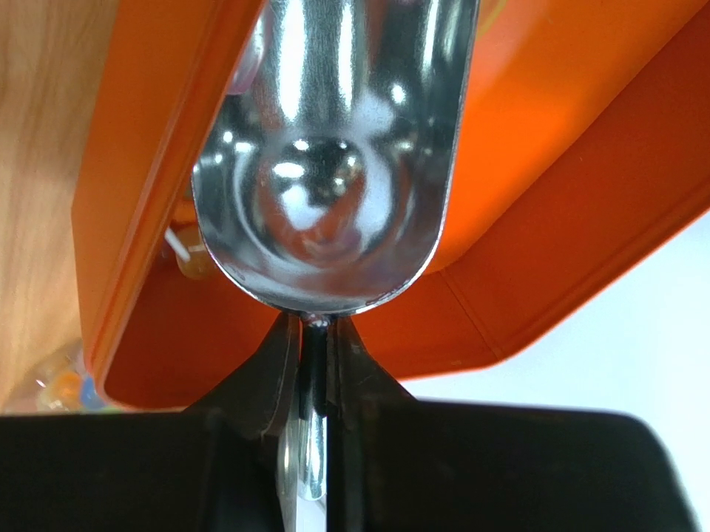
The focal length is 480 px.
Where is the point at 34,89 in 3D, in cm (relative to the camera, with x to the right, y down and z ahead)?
(-8.4, -4.6, 11.6)

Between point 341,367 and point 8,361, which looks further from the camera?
point 8,361

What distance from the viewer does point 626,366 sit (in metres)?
0.598

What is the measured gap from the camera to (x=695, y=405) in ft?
1.859

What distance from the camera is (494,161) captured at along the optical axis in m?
0.207

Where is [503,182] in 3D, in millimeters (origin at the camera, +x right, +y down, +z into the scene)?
(66, -37, 220)

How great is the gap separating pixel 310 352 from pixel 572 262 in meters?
0.145

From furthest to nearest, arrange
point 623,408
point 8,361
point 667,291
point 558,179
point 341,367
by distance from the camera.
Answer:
point 623,408, point 667,291, point 558,179, point 8,361, point 341,367

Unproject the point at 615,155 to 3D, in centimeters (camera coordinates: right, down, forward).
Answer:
(10.2, -4.4, 19.8)

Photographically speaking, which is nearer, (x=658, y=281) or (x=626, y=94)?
(x=626, y=94)

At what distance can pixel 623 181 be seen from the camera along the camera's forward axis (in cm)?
19.5

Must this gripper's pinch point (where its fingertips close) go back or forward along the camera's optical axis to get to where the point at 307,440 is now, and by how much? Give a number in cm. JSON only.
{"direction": "back", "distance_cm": 3.5}

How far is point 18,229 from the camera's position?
14.2 cm

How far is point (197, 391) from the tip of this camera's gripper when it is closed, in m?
0.050

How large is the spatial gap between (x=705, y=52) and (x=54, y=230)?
23.1 cm

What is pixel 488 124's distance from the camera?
0.618 feet

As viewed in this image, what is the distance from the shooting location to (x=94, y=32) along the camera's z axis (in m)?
0.117

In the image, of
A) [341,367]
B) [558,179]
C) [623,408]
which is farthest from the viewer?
[623,408]

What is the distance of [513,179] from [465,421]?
203 millimetres

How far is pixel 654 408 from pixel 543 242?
0.488 meters

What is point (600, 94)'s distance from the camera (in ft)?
0.633

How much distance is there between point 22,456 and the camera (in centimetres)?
3.0

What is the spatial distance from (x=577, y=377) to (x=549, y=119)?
52.3cm

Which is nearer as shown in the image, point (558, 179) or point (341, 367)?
point (341, 367)

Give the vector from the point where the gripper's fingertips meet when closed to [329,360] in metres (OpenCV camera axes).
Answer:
(0.009, 0.003, -0.048)

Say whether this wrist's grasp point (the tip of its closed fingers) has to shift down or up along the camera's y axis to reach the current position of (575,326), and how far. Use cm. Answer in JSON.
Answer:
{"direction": "down", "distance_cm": 6.0}

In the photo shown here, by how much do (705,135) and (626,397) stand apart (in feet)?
1.704
